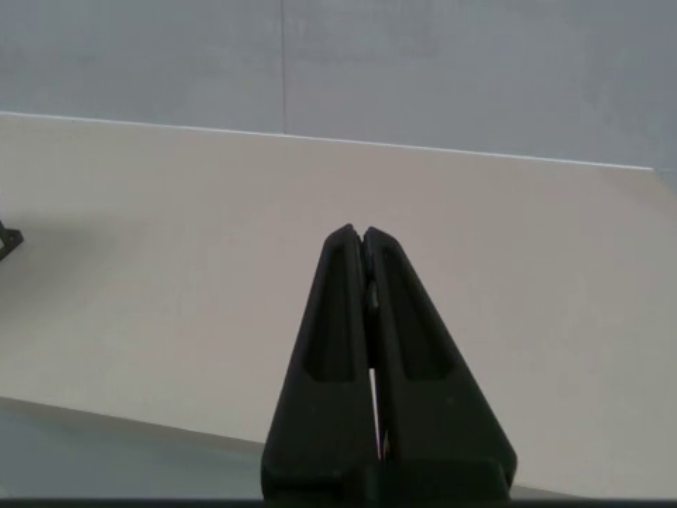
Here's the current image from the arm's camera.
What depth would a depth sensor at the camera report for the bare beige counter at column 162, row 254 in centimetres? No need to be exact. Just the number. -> 47
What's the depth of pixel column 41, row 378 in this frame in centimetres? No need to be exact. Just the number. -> 36
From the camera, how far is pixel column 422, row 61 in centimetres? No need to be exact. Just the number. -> 74
